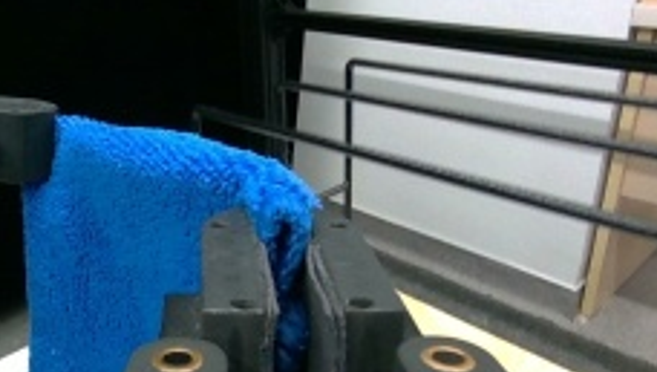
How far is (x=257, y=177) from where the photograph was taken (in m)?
0.122

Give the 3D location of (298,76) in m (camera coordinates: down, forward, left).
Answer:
(-0.282, 1.648, 0.084)

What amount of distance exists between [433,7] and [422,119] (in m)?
0.281

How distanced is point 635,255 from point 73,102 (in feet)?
4.656

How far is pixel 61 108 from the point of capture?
1384 millimetres

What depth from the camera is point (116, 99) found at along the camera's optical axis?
1.485m

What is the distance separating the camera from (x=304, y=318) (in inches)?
3.69

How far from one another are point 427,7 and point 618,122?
473 millimetres

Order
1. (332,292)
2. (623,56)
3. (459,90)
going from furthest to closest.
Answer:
(459,90) → (623,56) → (332,292)

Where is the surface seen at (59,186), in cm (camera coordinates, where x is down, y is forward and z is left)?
(0.0, 18.5, 8.4)

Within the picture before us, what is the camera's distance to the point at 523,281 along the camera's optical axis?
1.626m

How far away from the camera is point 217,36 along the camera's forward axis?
1.627 meters

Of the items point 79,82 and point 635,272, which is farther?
point 635,272

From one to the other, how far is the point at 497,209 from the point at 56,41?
1109mm

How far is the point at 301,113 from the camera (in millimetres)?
1884

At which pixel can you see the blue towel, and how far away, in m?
[128, 263], 0.163 m

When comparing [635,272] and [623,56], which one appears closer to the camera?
[623,56]

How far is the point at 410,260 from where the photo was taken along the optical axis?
5.944 feet
